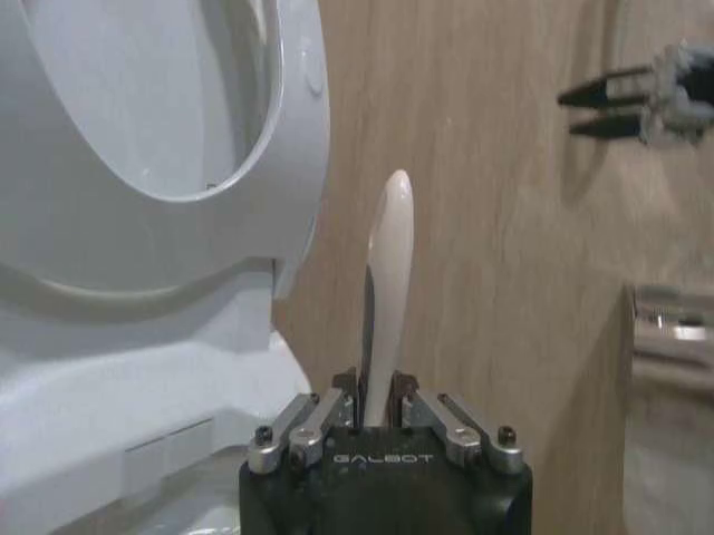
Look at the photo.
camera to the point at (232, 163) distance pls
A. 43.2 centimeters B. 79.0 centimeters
A
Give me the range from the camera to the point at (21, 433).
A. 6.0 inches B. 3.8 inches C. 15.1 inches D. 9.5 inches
D
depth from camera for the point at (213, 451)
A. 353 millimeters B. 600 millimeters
A
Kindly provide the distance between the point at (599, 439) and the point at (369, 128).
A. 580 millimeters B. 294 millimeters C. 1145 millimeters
A
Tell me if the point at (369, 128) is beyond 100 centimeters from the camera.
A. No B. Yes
A
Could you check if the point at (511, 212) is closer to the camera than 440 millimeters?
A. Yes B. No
B
